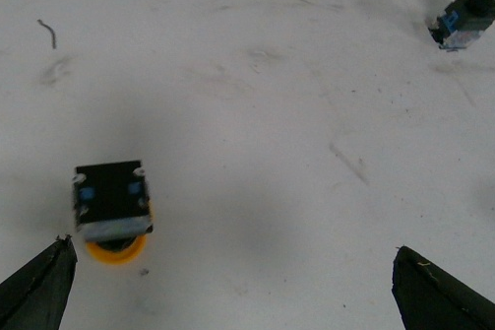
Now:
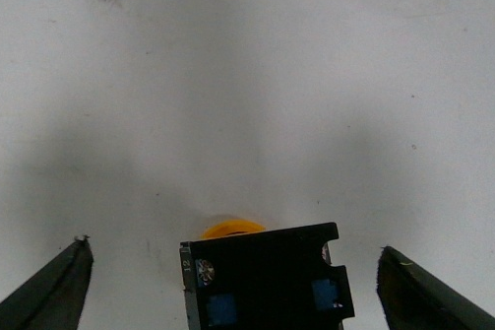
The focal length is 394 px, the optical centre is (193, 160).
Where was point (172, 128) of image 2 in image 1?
[80, 154]
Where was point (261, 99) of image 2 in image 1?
[135, 139]
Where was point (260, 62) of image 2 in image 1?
[135, 120]
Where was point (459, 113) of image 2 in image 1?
[250, 149]
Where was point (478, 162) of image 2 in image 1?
[261, 175]
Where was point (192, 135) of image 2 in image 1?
[92, 158]
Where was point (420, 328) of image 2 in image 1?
on the gripper
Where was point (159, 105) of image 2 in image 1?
[73, 142]
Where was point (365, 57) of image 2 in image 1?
[198, 119]
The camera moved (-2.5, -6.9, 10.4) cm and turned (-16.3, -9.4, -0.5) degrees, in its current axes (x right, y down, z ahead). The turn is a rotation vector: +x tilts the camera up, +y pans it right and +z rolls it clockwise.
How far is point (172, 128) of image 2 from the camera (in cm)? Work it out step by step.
Match in image 1: (80, 154)
Lens distortion: small
Without the rotation = (80, 154) rotated by (16.3, 9.4, 0.5) degrees = (145, 39)
Shift in y = 39 − 128 = -89 px
Pixels from centre = 39 − 160 = -121 px
Depth = (focal length × move down − pixels from centre × move ahead) / shift = (394 × (-6.9) − (-121) × 10.4) / (-89) = (-2718.6 − (-1258.4)) / (-89) = -1460.2 / (-89) = 16.4 cm
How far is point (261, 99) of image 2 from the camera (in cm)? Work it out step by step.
Match in image 1: (135, 139)
Lens distortion: small
Without the rotation = (135, 139) rotated by (16.3, 9.4, 0.5) degrees = (200, 22)
Shift in y = 22 − 99 = -77 px
Pixels from centre = 22 − 160 = -138 px
Depth = (focal length × move down − pixels from centre × move ahead) / shift = (394 × (-6.9) − (-138) × 10.4) / (-77) = (-2718.6 − (-1435.2)) / (-77) = -1283.4 / (-77) = 16.7 cm
